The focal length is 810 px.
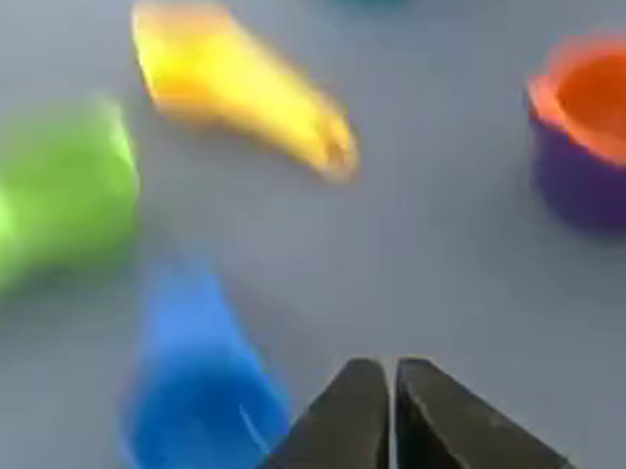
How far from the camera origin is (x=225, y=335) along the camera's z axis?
1.034 ft

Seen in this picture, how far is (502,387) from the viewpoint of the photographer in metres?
0.332

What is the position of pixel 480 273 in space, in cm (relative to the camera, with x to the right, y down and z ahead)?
(7.6, 1.8, 36.7)

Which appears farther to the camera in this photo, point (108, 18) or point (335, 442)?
point (108, 18)

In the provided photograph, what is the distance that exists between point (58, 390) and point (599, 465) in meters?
0.219

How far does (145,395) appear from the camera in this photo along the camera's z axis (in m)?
0.296

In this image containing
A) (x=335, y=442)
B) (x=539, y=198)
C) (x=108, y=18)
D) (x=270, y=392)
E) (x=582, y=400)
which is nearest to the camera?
(x=335, y=442)

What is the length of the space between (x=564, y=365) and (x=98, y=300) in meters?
0.203

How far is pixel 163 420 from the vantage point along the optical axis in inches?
11.90

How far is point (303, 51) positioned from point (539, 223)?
16.9cm

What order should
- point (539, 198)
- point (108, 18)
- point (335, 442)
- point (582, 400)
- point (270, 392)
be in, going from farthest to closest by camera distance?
point (108, 18), point (539, 198), point (582, 400), point (270, 392), point (335, 442)

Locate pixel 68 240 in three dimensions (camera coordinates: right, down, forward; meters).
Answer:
(-0.112, 0.003, 0.370)

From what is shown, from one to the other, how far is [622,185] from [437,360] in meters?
0.112

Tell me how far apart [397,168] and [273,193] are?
6.4 centimetres

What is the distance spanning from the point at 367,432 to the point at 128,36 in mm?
426

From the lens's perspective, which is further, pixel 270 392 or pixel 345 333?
pixel 345 333

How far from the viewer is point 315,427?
0.082 metres

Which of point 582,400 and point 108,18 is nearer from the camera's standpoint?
point 582,400

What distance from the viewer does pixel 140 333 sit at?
0.347 metres

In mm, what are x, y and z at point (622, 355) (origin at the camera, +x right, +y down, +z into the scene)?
(132, 52, 342)

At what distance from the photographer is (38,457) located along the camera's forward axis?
31.2cm

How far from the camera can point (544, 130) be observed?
1.207ft

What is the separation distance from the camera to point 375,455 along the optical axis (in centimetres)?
7.5
